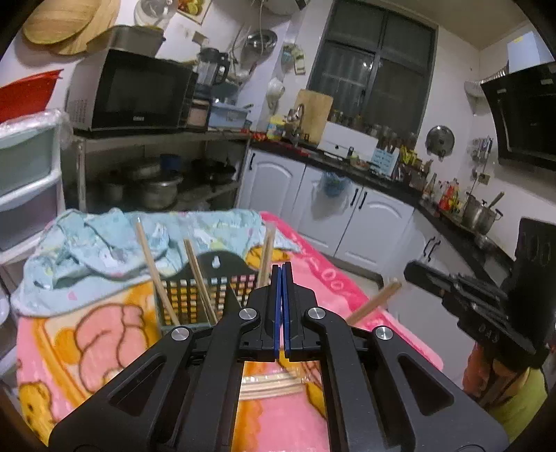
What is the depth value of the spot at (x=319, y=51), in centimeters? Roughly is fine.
~155 cm
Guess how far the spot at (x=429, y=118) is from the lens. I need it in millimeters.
~1427 mm
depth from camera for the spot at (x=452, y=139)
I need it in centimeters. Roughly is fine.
~135 cm
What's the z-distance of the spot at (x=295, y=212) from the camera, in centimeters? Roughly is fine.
~155 cm
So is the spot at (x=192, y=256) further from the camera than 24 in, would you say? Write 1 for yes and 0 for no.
0
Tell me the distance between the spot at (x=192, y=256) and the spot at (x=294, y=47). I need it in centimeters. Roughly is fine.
~198 cm
